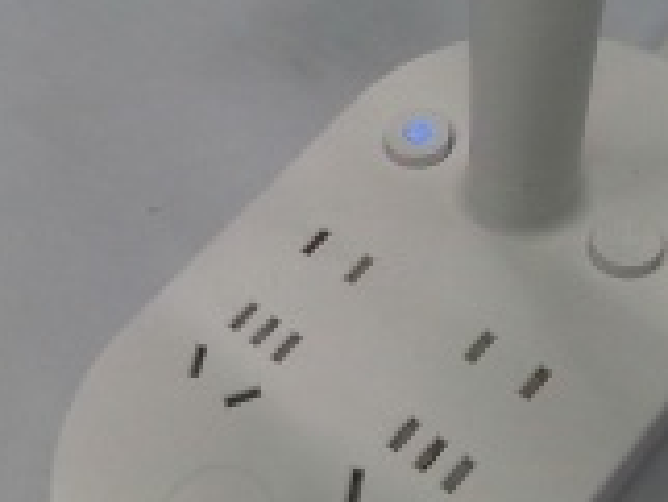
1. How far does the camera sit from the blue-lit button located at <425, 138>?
8.5 inches from the camera.
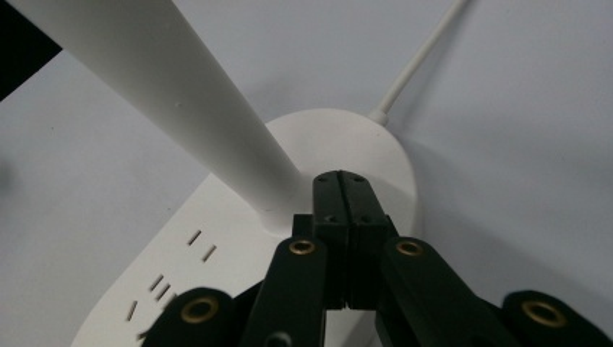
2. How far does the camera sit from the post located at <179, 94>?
2.7 inches from the camera.
